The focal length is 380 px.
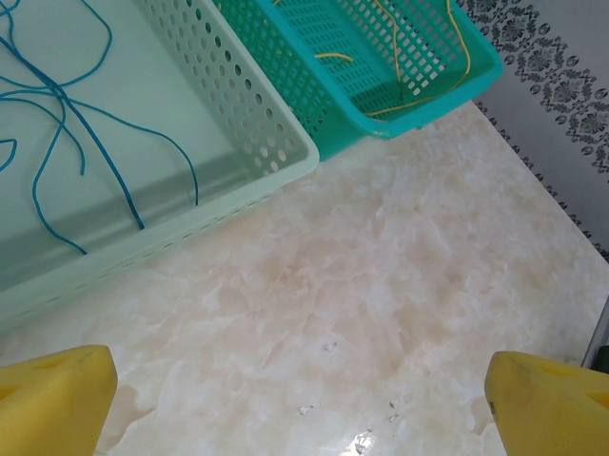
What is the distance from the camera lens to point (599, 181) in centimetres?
55.6

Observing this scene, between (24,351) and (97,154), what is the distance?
0.480ft

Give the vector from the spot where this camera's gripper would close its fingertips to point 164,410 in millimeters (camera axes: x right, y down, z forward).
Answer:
(-87, 82, 146)

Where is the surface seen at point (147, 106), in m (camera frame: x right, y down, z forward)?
(-0.130, -0.107, 0.321)

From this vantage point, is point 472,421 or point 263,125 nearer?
point 263,125

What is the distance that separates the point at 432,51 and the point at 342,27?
0.427ft

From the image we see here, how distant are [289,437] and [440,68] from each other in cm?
39.4

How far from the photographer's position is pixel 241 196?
231 mm

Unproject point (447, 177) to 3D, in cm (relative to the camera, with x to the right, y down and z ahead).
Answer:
(18.3, -6.6, 45.7)

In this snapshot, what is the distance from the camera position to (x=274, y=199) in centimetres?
33.9

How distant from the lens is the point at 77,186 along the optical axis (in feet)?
0.887

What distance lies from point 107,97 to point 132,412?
244 millimetres

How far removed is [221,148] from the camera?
33.5 cm

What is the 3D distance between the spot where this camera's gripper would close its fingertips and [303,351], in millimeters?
209

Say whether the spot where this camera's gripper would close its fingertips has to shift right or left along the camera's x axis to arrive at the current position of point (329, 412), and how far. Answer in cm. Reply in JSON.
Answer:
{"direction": "right", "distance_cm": 2.3}

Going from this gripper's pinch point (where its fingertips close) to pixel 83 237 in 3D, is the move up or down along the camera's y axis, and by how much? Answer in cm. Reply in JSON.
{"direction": "up", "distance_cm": 2.9}

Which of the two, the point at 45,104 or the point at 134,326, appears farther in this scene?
the point at 45,104

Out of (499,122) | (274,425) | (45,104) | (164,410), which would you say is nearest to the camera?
(164,410)

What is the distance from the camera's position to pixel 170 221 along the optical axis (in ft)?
0.673

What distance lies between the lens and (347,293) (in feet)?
1.088

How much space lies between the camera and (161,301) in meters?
0.265

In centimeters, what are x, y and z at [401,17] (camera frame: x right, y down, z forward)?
(11.8, -24.6, 42.7)

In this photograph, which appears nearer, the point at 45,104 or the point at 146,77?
the point at 45,104

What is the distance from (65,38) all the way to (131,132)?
0.340ft

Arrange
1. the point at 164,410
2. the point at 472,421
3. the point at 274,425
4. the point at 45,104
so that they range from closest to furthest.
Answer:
the point at 164,410
the point at 274,425
the point at 45,104
the point at 472,421

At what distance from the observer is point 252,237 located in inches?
12.40

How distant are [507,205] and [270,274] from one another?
351 mm
